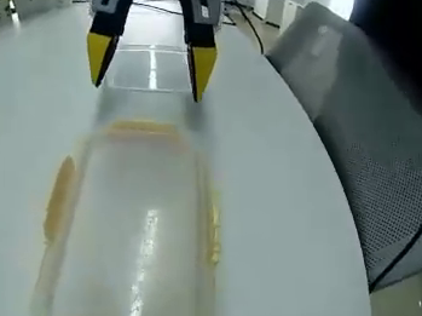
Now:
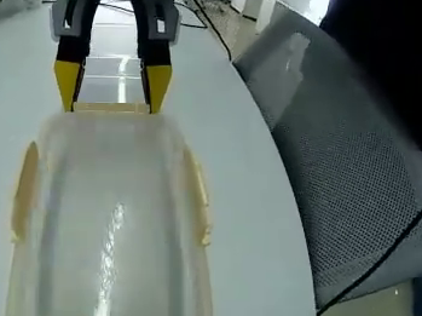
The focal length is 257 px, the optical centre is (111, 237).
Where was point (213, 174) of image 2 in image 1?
[260, 158]
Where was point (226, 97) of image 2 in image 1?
[264, 87]
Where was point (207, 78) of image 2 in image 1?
[243, 69]
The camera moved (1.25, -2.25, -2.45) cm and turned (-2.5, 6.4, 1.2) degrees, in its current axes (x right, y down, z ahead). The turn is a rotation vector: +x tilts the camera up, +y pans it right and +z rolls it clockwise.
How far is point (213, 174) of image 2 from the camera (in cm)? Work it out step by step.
Same point in image 1: (260, 158)
Lens distortion: too large to triangulate
Estimated depth: about 23.7 cm
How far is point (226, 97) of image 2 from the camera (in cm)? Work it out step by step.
Same point in image 1: (264, 87)
Lens distortion: too large to triangulate
Estimated depth: about 29.7 cm
